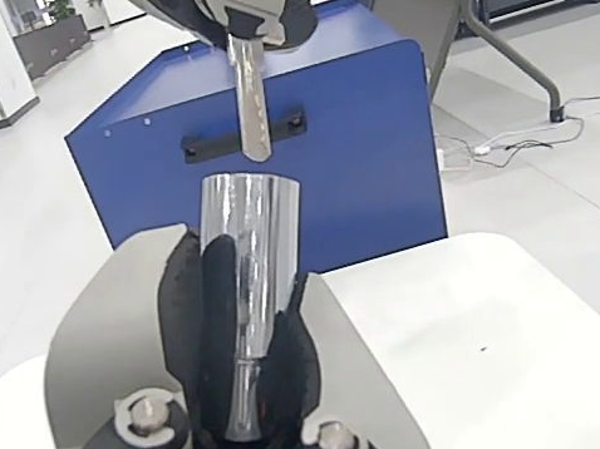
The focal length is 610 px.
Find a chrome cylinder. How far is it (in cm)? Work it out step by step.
Pixel: (254, 213)
Edge pixels: (239, 441), (252, 174)
Span in the image = sqrt((252 - 239)^2 + (441 - 174)^2) = 267 px
True span ≈ 5.1 cm
Distance from the camera = focal length * true span / span in the image = 610 * 5.1 / 267 = 11.7 cm
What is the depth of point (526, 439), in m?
0.409
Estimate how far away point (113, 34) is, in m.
7.451
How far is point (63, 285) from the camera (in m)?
2.414
